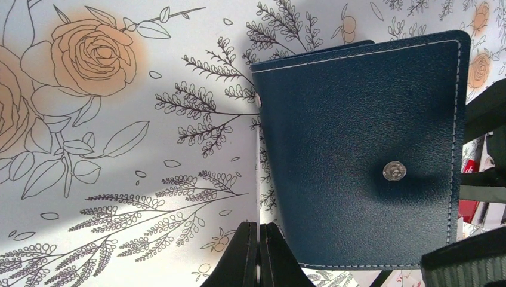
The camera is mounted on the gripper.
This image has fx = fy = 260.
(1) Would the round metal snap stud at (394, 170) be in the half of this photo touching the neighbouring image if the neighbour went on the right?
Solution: Yes
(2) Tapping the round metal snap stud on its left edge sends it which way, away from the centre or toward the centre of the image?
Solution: Away from the centre
